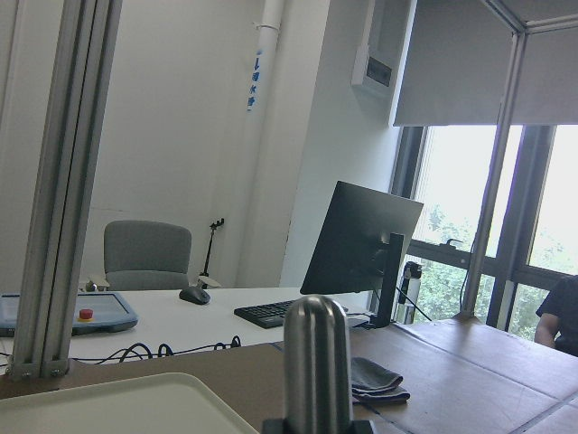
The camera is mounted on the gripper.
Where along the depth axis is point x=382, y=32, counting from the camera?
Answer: Its depth is about 274.2 centimeters.
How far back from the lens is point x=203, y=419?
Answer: About 52.2 centimeters from the camera.
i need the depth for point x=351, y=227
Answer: It's 116.7 centimeters away.
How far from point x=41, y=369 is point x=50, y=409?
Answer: My estimate is 7.5 centimeters.
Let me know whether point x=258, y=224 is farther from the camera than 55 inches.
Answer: yes
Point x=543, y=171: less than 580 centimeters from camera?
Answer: yes
